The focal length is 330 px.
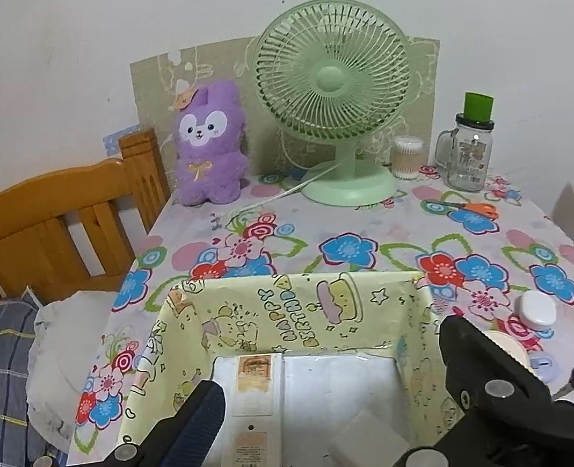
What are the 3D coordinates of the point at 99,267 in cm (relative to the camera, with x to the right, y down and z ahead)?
(-49.6, 6.5, 76.4)

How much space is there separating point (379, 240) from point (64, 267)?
30.58 inches

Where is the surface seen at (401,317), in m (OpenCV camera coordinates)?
(0.091, 0.066, 0.245)

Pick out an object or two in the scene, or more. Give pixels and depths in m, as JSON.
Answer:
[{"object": "swab pot", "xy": [406, 156], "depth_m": 0.590}, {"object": "yellow cartoon-print fabric box", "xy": [299, 304], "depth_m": 0.249}, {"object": "long white remote-like bar", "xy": [253, 411], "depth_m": 0.221}, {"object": "green fan", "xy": [335, 95], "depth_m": 0.400}, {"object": "purple plush", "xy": [209, 149], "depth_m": 0.548}, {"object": "green-lidded jar", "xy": [470, 149], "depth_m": 0.514}]

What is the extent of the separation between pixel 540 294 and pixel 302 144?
0.509 meters

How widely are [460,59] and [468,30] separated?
0.071 m

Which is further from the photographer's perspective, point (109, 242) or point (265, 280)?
point (109, 242)

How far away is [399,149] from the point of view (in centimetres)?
59.2

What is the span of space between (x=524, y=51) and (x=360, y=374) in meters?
0.747

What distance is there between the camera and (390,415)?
0.733 ft

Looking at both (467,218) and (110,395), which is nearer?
(110,395)

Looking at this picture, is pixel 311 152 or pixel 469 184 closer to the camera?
pixel 469 184

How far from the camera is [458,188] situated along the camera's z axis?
1.839ft

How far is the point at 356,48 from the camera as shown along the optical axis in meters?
0.367

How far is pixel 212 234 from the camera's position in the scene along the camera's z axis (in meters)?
0.501

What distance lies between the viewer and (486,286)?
1.119ft

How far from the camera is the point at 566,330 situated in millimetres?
262

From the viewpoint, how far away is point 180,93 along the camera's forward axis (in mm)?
581
